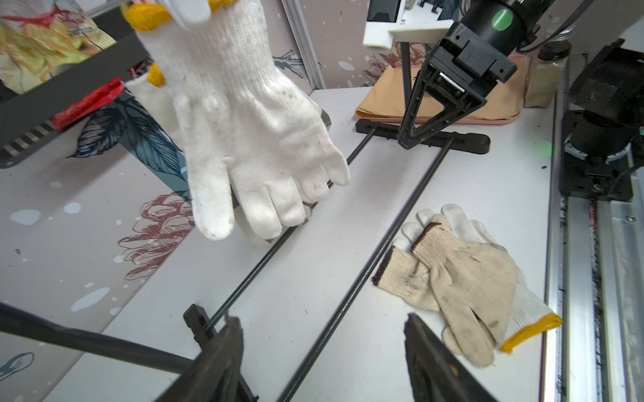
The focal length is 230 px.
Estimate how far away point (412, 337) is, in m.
0.085
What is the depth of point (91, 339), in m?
0.199
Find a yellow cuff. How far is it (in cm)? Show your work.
Location: (551, 321)
Endpoints: (501, 349), (559, 316)
Size in pixels = √((559 − 501)² + (349 − 316)²) = 67 px
True size ≈ 7.5 cm
Distance from the camera = focal length × true size ÷ size in pixels = 230 × 7.5 ÷ 67 = 25.7 cm
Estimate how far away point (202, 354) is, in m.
0.073
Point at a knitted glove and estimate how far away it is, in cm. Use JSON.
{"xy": [256, 143], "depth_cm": 22.2}
